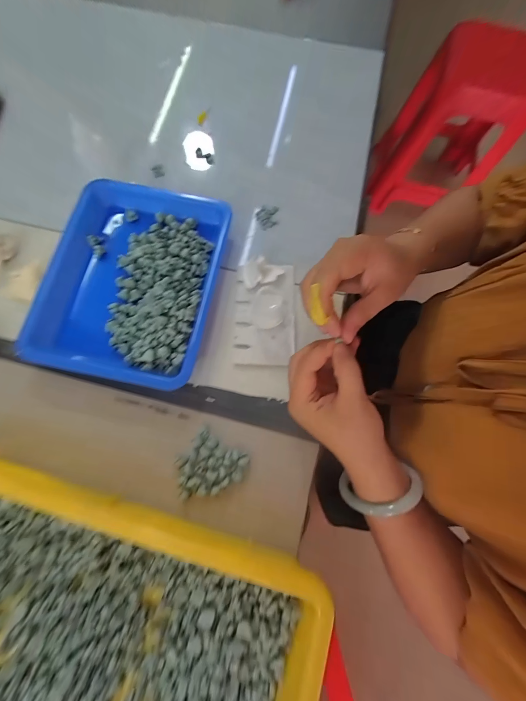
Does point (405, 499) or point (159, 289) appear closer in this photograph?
point (405, 499)

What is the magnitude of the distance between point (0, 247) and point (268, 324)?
30.7 centimetres

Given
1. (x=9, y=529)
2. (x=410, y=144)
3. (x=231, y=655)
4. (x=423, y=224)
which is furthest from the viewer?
(x=410, y=144)

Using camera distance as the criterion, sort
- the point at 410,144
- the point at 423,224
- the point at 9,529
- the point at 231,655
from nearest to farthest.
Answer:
the point at 231,655 < the point at 9,529 < the point at 423,224 < the point at 410,144

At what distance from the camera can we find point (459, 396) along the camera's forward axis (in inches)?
9.43

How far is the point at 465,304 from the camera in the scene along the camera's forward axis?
0.250 meters

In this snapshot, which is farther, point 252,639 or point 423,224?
point 423,224

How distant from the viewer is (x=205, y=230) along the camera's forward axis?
309 mm

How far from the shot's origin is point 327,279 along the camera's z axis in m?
0.189

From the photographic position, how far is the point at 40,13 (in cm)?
37.8

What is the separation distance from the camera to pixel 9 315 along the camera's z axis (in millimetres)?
279

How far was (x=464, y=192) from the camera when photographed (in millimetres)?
312

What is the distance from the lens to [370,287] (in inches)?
8.62

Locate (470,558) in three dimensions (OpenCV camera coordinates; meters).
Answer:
(0.166, 0.167, 0.237)

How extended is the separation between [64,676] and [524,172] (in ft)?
1.887

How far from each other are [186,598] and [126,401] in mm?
175

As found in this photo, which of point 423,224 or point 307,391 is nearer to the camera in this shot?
point 307,391

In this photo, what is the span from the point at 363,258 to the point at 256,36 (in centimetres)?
45.0

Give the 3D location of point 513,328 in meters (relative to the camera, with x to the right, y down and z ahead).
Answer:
(0.191, -0.018, 0.221)

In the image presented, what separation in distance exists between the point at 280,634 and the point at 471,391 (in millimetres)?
238

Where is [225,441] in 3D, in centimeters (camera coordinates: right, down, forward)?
(-3.9, 8.7, 26.7)

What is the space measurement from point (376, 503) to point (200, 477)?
0.496 ft

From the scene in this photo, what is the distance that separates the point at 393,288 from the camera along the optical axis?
22.0 centimetres
